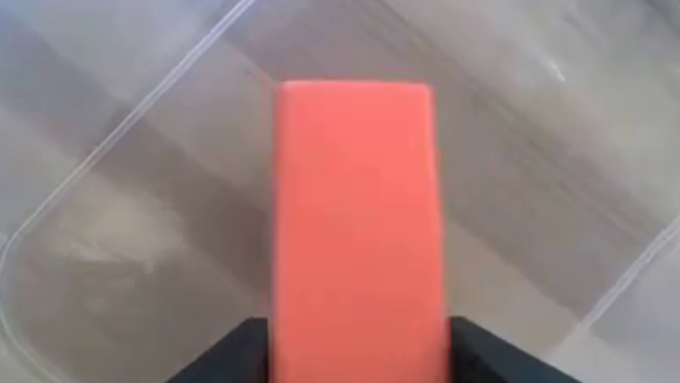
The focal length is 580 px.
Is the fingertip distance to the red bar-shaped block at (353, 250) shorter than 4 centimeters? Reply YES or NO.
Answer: YES
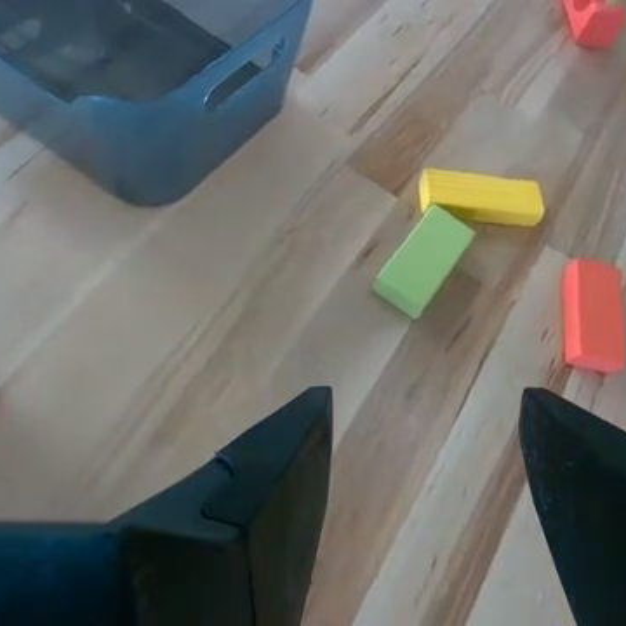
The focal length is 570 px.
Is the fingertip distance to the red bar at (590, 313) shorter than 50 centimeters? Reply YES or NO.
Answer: YES
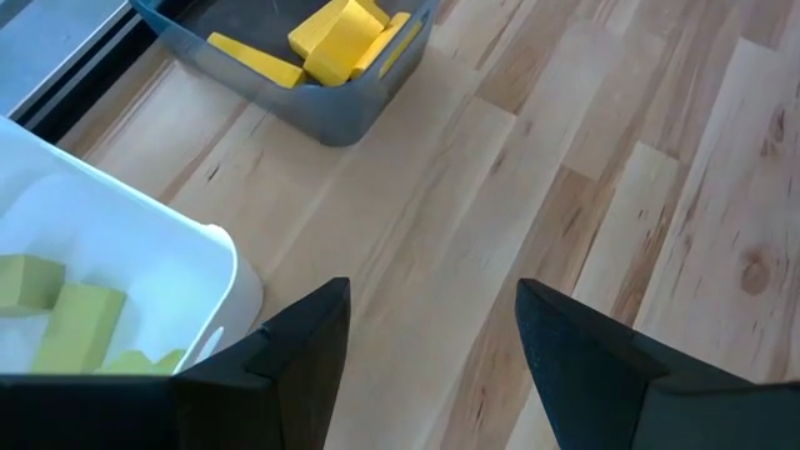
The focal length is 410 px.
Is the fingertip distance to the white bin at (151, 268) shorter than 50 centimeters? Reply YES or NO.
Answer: YES
